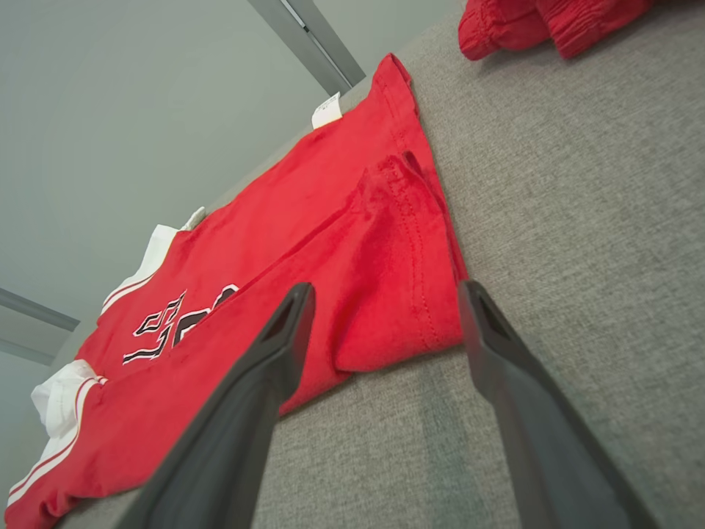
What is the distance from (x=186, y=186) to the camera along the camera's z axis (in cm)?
66.1

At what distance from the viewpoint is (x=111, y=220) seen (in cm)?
70.8

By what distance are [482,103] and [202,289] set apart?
0.218 m

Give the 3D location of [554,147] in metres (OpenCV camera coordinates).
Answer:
(0.082, -0.048, 0.140)

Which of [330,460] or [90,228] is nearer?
[330,460]

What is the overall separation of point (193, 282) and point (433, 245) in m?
0.210

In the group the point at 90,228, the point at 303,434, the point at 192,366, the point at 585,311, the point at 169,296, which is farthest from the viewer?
the point at 90,228

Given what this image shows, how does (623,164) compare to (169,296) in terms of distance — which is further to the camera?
(169,296)

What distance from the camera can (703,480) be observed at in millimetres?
76

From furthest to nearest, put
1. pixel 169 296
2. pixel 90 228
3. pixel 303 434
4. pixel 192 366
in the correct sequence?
pixel 90 228 → pixel 169 296 → pixel 192 366 → pixel 303 434

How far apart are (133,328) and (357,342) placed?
25.9cm

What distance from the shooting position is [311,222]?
21.2 cm

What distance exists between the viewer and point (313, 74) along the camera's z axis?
0.529m

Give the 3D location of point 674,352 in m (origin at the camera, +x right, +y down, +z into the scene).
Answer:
(0.086, 0.023, 0.089)

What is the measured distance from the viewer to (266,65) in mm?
517

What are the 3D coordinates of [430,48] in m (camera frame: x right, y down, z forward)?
(0.058, -0.159, 0.260)

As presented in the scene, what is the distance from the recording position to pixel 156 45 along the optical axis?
1.616ft

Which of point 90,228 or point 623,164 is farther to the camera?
point 90,228

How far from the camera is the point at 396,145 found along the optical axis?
0.656ft

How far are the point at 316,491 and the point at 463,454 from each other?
0.191 ft

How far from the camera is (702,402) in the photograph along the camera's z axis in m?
0.081

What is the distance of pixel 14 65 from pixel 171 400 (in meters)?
0.590

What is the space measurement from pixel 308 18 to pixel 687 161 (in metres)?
0.504
